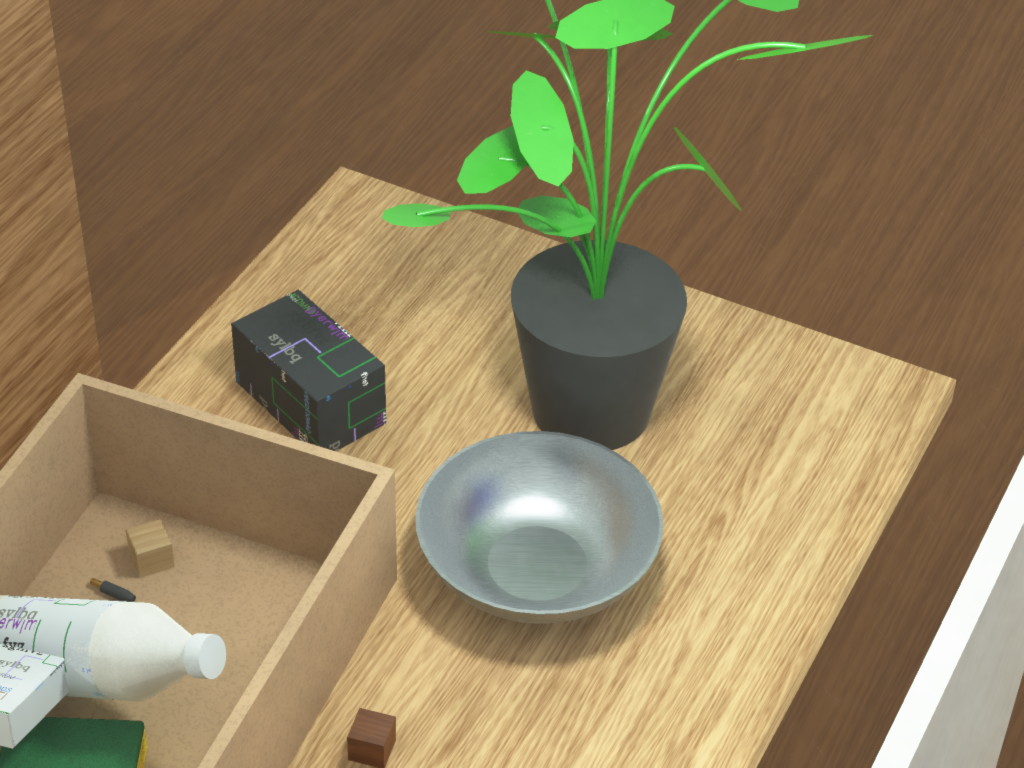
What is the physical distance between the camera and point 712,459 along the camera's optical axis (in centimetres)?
178.3

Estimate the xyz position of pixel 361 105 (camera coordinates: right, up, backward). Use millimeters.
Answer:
(-250, 462, -3677)

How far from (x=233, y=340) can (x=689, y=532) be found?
401mm

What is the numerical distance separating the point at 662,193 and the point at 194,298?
765 mm

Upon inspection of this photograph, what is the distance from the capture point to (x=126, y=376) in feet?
10.48

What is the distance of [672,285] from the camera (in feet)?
5.73

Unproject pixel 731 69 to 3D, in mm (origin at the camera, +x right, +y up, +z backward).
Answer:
(374, 536, -3774)

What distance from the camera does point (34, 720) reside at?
58.47 inches

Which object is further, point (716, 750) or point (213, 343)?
point (213, 343)

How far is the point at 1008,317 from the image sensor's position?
3.33m

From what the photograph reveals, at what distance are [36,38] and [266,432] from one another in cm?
66.7

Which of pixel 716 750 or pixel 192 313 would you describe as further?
pixel 192 313

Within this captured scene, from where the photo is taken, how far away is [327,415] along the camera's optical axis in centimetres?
174.4

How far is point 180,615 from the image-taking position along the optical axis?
164.9 centimetres

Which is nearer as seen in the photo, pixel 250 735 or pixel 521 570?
pixel 250 735

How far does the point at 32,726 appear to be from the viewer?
148.4cm

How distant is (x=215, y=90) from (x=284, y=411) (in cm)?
200.6
